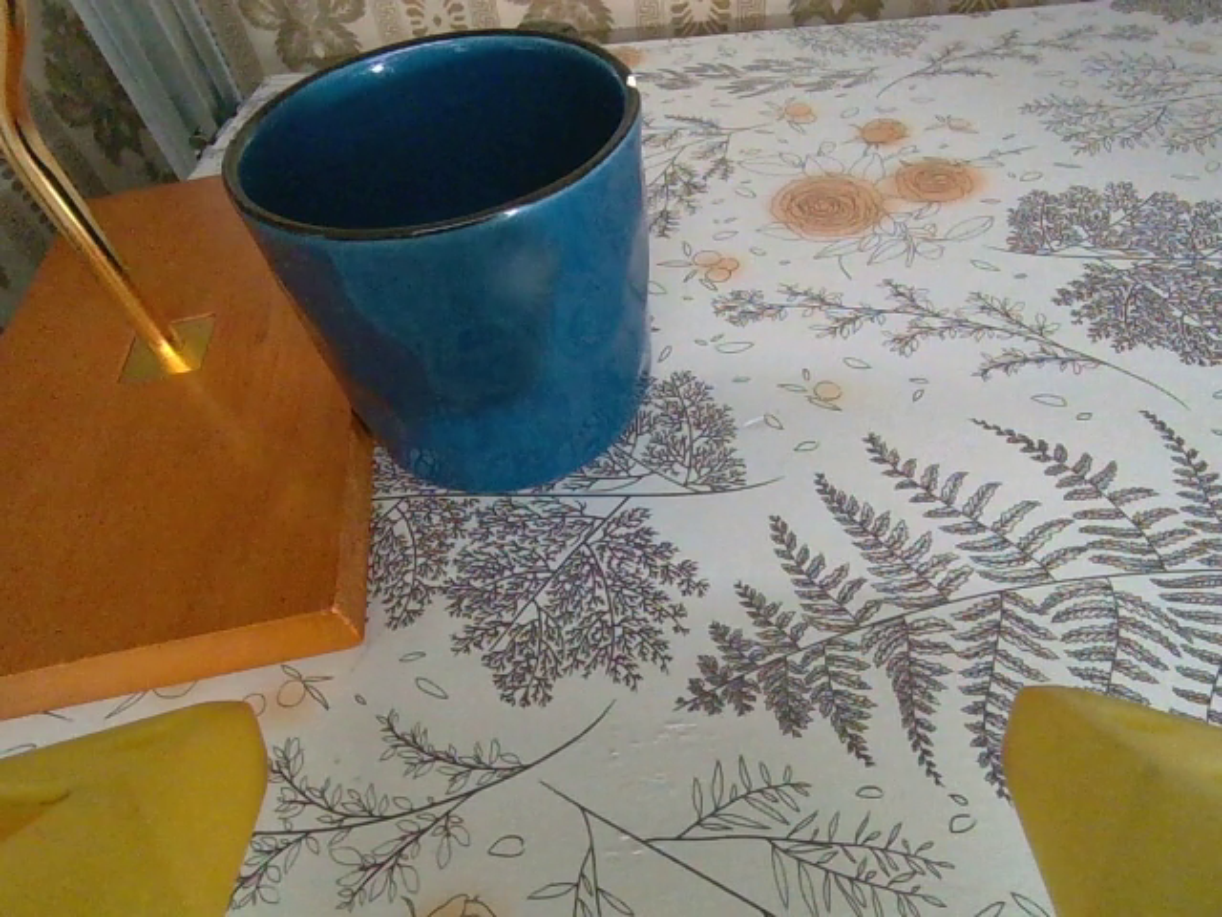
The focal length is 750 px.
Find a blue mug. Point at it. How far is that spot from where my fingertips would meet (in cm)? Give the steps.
Where the fingertips would meet: at (631, 732), depth ~ 9.4 cm
Blue mug: at (449, 251), depth ~ 13.5 cm
Forward = object depth - fingertip depth = 13.5 - 9.4 = 4.1 cm
Right of the fingertips ~ -3.2 cm
Down from the fingertips ~ -7.2 cm
Distance = sqrt(forward**2 + right**2 + down**2) = sqrt(4.1**2 + (-3.2)**2 + (-7.2)**2) = 8.9 cm
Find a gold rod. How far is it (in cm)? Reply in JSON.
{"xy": [77, 213], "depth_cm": 19.1}
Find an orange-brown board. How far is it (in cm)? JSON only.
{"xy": [155, 461], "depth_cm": 20.0}
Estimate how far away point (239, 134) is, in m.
0.163
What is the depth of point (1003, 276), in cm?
23.5
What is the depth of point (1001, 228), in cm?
25.0
